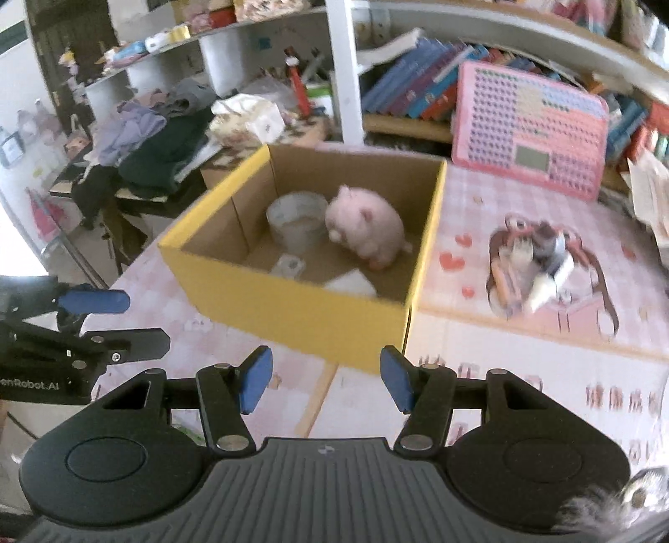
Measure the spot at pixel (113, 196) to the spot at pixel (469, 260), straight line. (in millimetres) Around 759 mm
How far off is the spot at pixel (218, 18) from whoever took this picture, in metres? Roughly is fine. Around 0.54 m
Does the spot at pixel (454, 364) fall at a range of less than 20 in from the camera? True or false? True
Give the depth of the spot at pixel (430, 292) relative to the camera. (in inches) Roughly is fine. Around 13 in
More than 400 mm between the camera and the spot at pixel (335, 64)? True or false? True
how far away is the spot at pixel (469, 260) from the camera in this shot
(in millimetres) Around 367 mm
